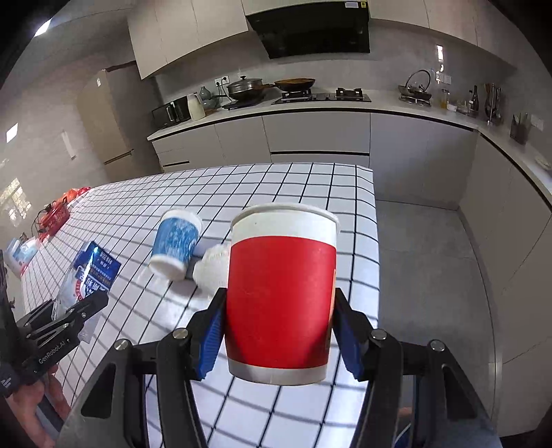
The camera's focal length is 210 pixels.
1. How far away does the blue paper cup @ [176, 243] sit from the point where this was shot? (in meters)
It's 0.243 m away.
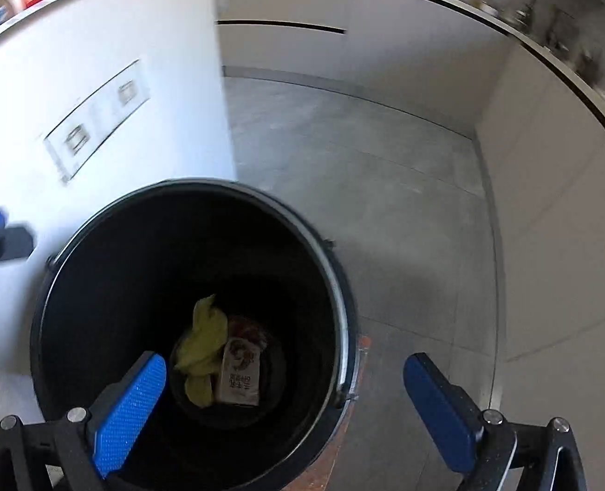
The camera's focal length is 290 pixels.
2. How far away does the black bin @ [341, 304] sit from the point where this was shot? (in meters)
It's 0.168 m away.
